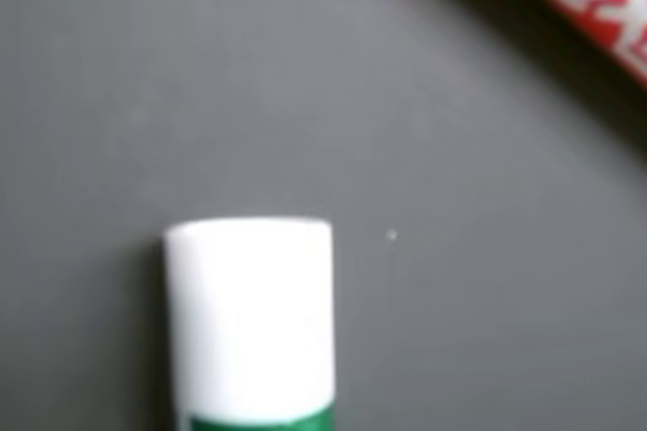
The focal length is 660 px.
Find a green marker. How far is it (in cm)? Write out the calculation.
Position in the image: (250, 281)
Opposite edges: (178, 422), (331, 418)
Size in the image = √((331 − 178)² + (422 − 418)²) = 153 px
True size ≈ 1.9 cm
Depth = focal length × true size / size in the image = 660 × 1.9 / 153 = 8.2 cm
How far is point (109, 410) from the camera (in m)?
0.095
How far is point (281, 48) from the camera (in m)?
0.096
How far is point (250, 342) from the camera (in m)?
0.077
